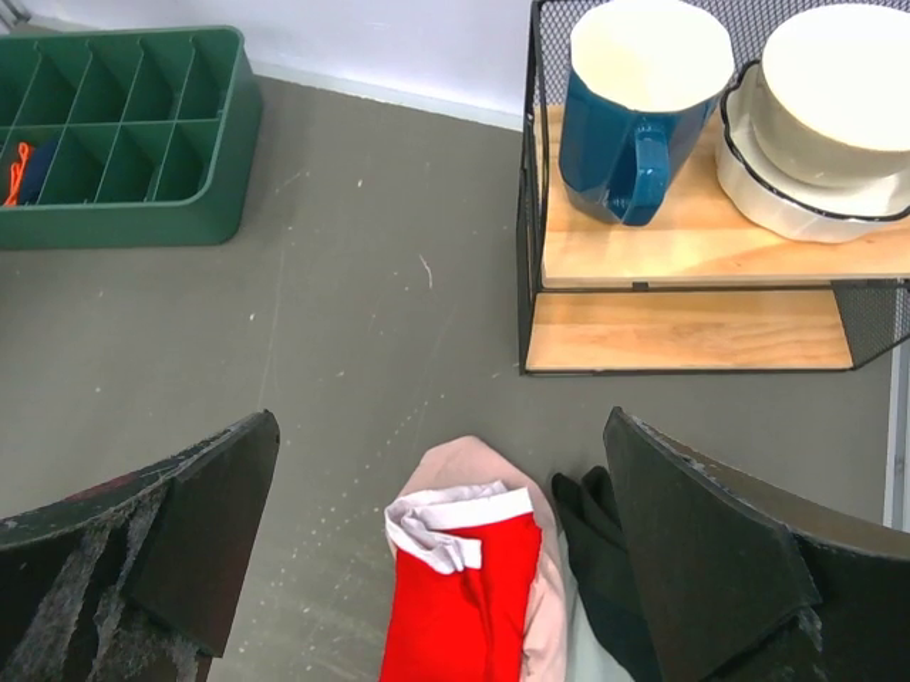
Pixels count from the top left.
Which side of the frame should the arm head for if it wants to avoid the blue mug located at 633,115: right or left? left
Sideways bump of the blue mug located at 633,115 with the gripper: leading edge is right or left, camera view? right
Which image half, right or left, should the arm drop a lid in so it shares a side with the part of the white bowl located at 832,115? right
